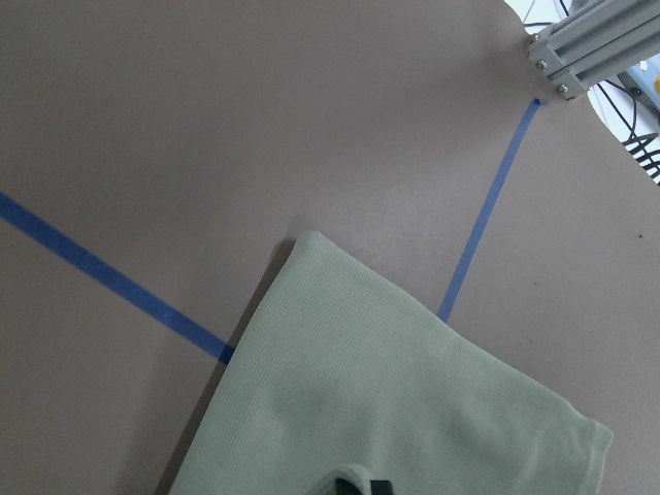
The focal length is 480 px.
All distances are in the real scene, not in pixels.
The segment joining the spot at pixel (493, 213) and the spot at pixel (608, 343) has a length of 0.171 metres.
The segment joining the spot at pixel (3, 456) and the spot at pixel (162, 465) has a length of 0.071 metres.
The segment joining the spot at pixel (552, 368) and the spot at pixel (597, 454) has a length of 0.084 metres.
